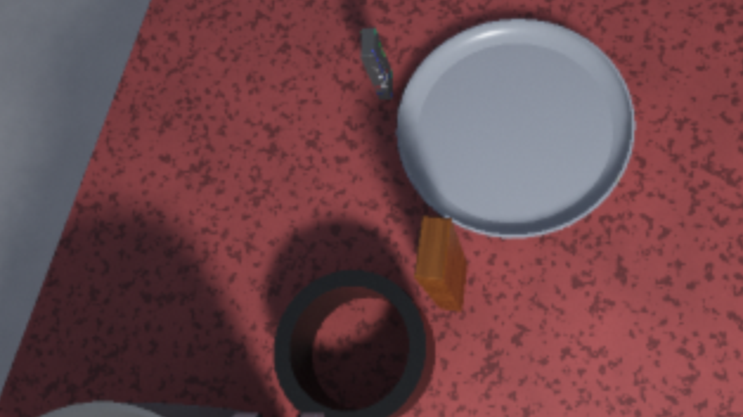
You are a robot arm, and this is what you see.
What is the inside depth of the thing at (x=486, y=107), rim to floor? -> 1.2 cm
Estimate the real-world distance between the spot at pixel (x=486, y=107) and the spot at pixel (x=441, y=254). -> 18.1 cm
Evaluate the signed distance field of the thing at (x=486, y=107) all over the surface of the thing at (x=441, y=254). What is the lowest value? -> 2.0 cm
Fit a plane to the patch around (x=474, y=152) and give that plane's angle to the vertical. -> 90 degrees
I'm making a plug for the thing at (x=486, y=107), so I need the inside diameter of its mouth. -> 16.4 cm
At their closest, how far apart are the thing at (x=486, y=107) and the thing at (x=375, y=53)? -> 1.2 cm
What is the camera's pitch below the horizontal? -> 69 degrees
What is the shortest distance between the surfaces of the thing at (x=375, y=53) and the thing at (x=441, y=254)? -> 13.4 cm
